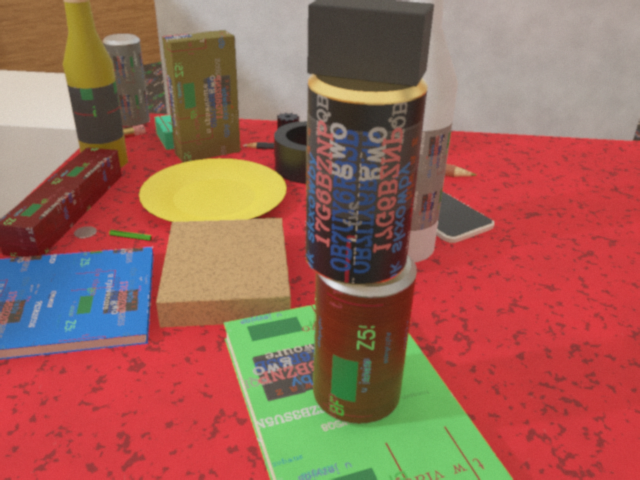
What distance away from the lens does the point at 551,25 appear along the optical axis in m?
1.136

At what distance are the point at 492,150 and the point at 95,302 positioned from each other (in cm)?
61.7

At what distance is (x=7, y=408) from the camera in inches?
18.32

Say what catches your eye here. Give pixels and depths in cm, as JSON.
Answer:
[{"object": "box", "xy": [202, 94], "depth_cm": 81.4}, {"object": "can", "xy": [361, 346], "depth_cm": 39.2}]

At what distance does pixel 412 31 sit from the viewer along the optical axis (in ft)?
0.991

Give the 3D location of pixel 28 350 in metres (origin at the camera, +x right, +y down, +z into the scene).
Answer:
(-0.246, 0.093, 0.512)

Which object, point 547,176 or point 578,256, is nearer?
point 578,256

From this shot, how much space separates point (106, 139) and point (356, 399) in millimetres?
547

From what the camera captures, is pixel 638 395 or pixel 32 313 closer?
pixel 638 395

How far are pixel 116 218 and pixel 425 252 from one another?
36.1 centimetres

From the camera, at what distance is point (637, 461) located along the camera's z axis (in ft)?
1.436

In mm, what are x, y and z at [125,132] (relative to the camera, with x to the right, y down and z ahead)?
(-292, -162, 911)

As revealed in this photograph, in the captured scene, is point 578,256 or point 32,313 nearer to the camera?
point 32,313

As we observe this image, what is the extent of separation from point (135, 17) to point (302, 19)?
11.608 ft

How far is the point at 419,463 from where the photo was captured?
40.9 centimetres

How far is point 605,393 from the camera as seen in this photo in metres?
0.494

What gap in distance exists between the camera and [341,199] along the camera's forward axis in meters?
0.338

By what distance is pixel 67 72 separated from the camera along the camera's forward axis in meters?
0.755
